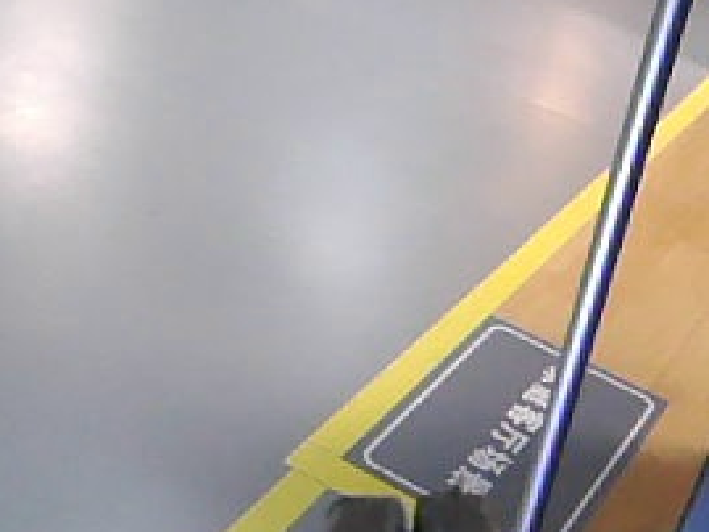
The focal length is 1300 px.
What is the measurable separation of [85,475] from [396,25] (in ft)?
5.441

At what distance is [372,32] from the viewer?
2.935 m

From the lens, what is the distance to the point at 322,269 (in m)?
2.069

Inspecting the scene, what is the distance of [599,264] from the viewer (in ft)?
3.322

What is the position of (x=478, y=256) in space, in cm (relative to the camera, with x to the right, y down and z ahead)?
(20.8, -1.4, 218.2)

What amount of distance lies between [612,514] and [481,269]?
564 mm

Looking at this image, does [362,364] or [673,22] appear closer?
[673,22]

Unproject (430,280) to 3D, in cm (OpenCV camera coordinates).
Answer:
(12.3, 2.5, 209.6)

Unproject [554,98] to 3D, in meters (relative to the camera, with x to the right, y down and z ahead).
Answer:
(0.432, -0.360, 2.804)

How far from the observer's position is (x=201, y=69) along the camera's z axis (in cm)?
261.4

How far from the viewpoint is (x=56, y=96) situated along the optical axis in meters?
2.413

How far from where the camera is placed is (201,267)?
6.638 feet

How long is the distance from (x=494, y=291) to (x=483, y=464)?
0.432m

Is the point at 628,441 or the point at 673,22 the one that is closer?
the point at 673,22

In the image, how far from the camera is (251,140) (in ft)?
7.864

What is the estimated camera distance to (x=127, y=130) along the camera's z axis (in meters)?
2.356

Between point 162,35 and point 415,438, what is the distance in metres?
1.295

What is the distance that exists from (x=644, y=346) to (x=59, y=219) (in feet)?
3.077

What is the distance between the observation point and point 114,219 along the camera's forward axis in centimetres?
209.8

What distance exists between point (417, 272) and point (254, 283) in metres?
0.272
